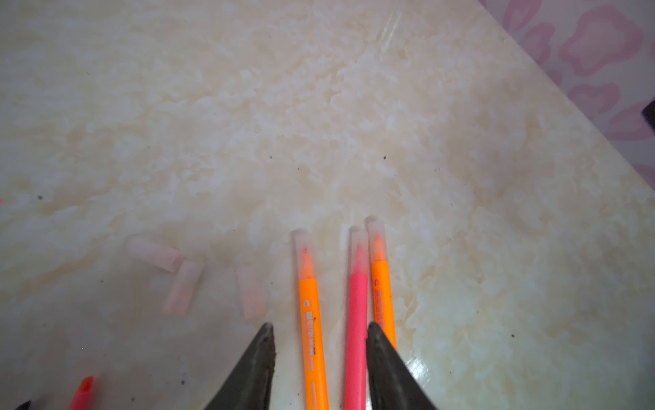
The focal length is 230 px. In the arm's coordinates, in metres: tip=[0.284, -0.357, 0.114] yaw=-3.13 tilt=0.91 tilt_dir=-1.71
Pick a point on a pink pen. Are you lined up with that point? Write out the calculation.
Pink pen: at (355, 319)
Spot straight below the gripper: (293, 328)
Error right in the picture: about 0.048 m
Error up in the picture: about 0.004 m
Picture right, in the arm's axes = (cos(yaw), sin(yaw)) = (cos(-3.13), sin(-3.13)) = (-1.000, -0.012)
Picture up, in the arm's axes = (-sin(yaw), cos(yaw)) = (0.012, -1.000)
Move = error right * picture right + error up * picture up = 0.048 * (-1.000, -0.012) + 0.004 * (0.012, -1.000) = (-0.048, -0.005) m
Target = tip + move = (0.284, -0.357) + (-0.048, -0.005) = (0.236, -0.362) m
Length of the move = sqrt((-0.048)^2 + (-0.005)^2) = 0.048 m
Lined up (within 0.02 m)? 0.048 >= 0.02, so no
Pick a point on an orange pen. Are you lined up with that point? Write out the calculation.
Orange pen: at (311, 319)
Spot straight below the gripper: (293, 328)
Error right in the picture: about 0.012 m
Error up in the picture: about 0.005 m
Picture right, in the arm's axes = (cos(yaw), sin(yaw)) = (cos(-3.13), sin(-3.13)) = (-1.000, -0.012)
Picture up, in the arm's axes = (-sin(yaw), cos(yaw)) = (0.012, -1.000)
Move = error right * picture right + error up * picture up = 0.012 * (-1.000, -0.012) + 0.005 * (0.012, -1.000) = (-0.012, -0.005) m
Target = tip + move = (0.284, -0.357) + (-0.012, -0.005) = (0.272, -0.362) m
Length of the move = sqrt((-0.012)^2 + (-0.005)^2) = 0.013 m
Lined up (within 0.02 m)? 0.013 < 0.02, so yes
